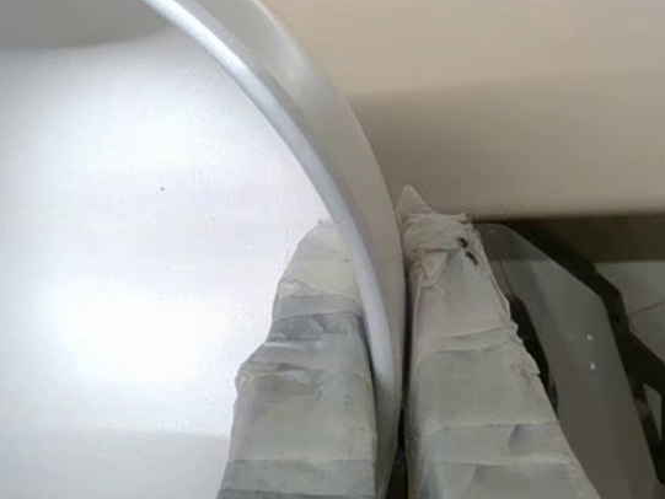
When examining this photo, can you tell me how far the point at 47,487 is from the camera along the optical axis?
0.761 feet

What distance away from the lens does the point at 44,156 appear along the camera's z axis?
8.82 inches

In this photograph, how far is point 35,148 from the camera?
0.224 metres

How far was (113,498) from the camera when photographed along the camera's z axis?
9.04 inches

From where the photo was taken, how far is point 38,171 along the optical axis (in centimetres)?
22.7

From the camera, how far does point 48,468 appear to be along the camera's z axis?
9.23 inches

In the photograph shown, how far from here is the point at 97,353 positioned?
0.797ft

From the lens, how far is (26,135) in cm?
22.2
